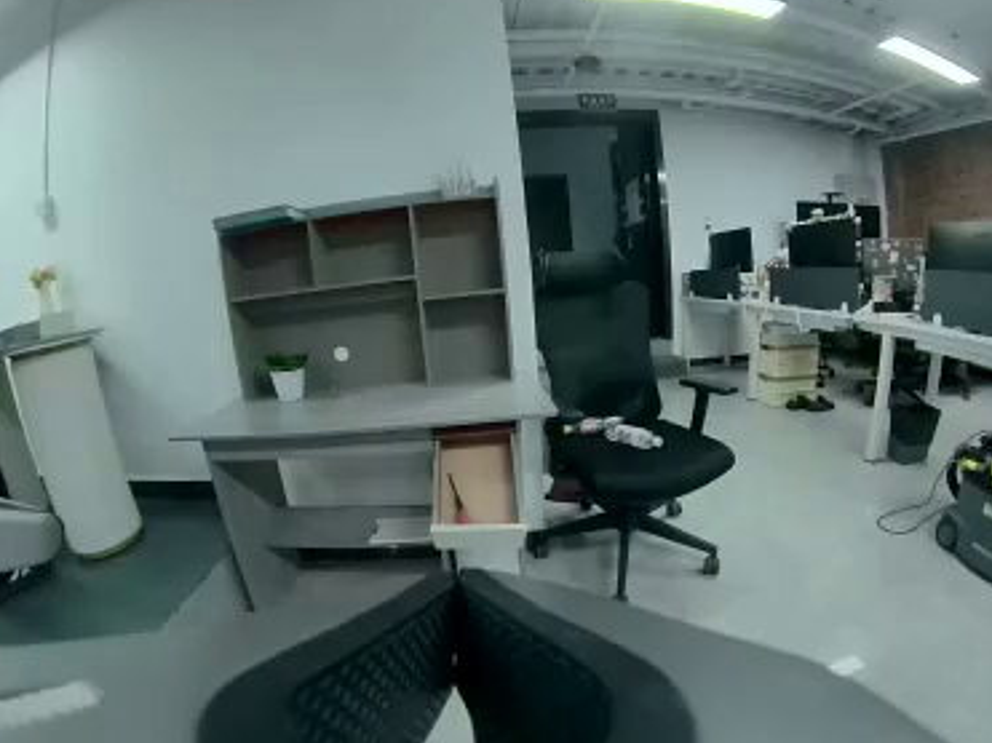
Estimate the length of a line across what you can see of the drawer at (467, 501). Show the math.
Physical span ≈ 19.5 cm
Endpoints: (434, 501), (517, 501)
Span in pixels = 517 − 434 = 83 px
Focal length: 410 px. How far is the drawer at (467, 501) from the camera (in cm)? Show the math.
Depth = focal length × physical span / span in pixels = 410 × 19.5 / 83 = 96.3 cm
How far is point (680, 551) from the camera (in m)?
1.378
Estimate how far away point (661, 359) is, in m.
3.828
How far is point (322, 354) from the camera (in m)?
1.369
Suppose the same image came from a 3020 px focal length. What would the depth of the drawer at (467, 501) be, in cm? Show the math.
Depth = focal length × physical span / span in pixels = 3020 × 19.5 / 83 = 709.5 cm
